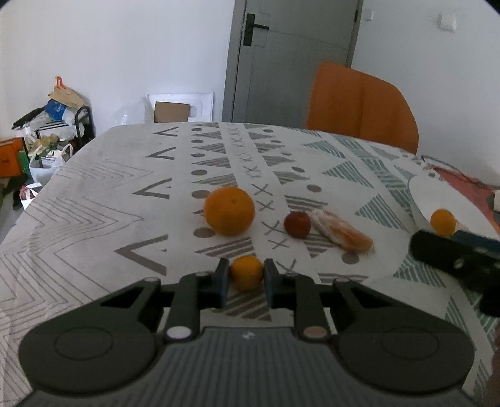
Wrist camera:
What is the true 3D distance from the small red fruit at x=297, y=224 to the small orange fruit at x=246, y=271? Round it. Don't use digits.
Eight centimetres.
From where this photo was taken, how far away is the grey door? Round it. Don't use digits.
One hundred thirty-two centimetres.
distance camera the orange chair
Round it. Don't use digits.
Sixty-seven centimetres.
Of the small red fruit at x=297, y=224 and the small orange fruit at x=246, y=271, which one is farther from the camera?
The small red fruit.
